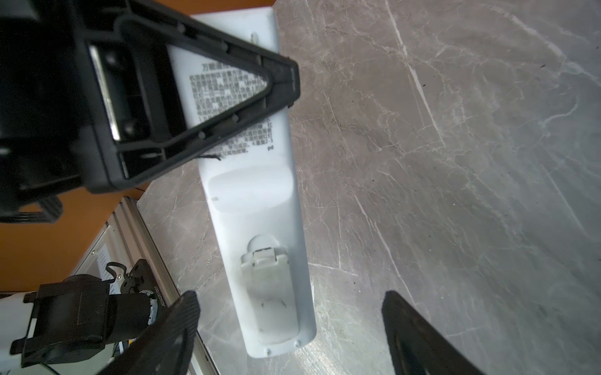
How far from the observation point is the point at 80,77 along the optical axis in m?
0.066

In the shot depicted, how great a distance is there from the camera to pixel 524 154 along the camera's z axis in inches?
8.26

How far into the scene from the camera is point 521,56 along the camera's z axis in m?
0.241

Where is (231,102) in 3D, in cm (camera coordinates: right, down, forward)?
(-2.8, -3.3, 9.5)

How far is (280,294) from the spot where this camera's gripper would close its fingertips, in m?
0.027

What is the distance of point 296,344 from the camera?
130 mm

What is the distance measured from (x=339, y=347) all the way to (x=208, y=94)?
0.256 meters

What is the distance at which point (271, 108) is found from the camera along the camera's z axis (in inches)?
3.67

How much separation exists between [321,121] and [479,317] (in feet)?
0.923

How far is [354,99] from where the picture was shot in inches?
12.81

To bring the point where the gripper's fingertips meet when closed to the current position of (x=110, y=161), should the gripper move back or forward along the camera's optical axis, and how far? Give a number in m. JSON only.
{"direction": "back", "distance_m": 0.021}

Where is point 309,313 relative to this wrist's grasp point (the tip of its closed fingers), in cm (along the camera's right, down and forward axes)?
(1.1, 2.7, 3.7)

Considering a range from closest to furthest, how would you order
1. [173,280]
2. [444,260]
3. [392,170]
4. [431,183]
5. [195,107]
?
[195,107], [444,260], [431,183], [392,170], [173,280]

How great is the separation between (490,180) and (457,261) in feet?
0.279

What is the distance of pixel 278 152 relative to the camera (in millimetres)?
104

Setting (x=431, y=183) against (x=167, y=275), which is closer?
(x=431, y=183)

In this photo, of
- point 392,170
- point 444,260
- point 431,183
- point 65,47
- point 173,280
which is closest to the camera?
point 65,47

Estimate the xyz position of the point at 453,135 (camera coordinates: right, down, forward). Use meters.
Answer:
(0.187, -0.050, 0.245)

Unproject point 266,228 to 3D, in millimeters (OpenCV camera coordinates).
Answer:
(-14, 23, 111)

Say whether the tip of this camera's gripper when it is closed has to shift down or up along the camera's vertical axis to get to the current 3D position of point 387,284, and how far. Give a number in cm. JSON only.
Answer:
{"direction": "down", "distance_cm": 5.2}

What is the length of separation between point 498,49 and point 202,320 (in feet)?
1.698

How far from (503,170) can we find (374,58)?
0.227 meters

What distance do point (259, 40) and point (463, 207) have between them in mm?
243

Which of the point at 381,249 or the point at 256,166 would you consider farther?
the point at 381,249

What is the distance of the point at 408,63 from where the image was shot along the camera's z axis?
0.997ft

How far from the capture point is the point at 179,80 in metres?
0.091

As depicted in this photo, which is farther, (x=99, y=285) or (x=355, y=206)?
(x=99, y=285)
